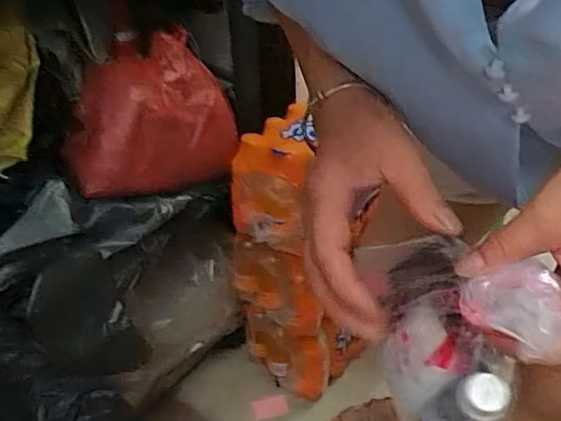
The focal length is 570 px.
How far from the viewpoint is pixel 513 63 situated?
0.799 feet

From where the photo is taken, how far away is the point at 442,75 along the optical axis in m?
0.29

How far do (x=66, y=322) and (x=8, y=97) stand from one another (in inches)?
10.58

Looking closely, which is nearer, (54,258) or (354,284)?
(354,284)

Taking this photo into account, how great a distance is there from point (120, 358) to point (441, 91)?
616 millimetres

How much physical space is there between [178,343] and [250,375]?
8.97 inches

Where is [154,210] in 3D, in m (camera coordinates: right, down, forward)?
(-0.174, -0.001, 0.804)

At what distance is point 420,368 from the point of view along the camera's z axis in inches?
14.04

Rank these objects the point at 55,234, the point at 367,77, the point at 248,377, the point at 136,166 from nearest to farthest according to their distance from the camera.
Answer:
the point at 367,77 → the point at 55,234 → the point at 136,166 → the point at 248,377

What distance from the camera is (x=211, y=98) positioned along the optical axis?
806 millimetres

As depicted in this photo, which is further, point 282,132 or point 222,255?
point 222,255

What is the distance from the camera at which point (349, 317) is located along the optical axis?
306 mm

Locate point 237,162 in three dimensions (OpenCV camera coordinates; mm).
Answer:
(-62, -70, 830)

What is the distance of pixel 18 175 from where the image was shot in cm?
64.8

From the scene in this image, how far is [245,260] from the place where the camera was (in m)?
0.95

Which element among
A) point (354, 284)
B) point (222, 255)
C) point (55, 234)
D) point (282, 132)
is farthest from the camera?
point (222, 255)

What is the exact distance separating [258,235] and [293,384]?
0.34 m

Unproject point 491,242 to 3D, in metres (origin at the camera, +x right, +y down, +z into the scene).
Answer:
(0.114, 0.018, 0.303)

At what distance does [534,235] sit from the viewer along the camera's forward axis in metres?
0.29

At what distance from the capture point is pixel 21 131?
63.5 centimetres

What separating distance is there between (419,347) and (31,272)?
492mm

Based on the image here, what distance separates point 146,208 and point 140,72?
18.1 centimetres

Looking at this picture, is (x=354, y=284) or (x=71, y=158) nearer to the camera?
(x=354, y=284)
